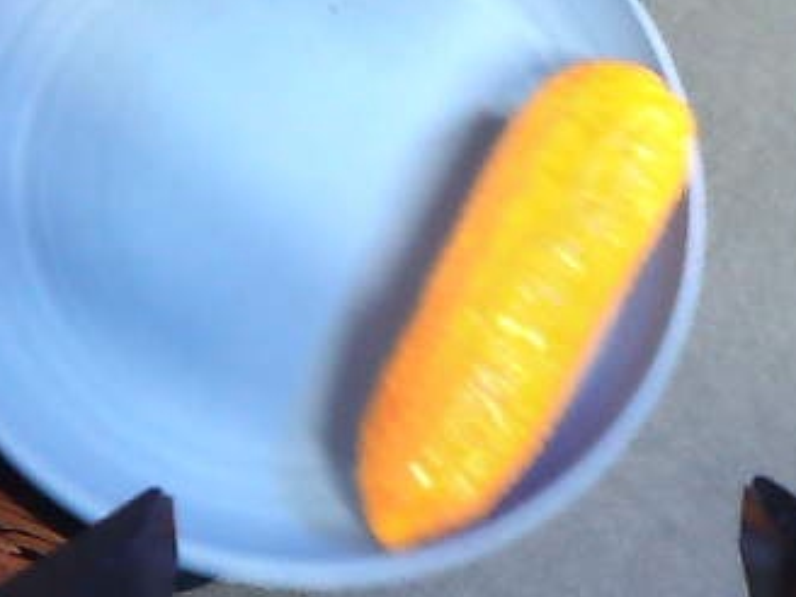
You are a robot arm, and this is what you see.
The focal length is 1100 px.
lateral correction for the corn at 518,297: right
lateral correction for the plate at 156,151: left
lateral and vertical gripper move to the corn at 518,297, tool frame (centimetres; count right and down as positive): (1, 4)
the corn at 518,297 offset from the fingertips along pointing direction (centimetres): 15
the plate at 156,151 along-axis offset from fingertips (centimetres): 20
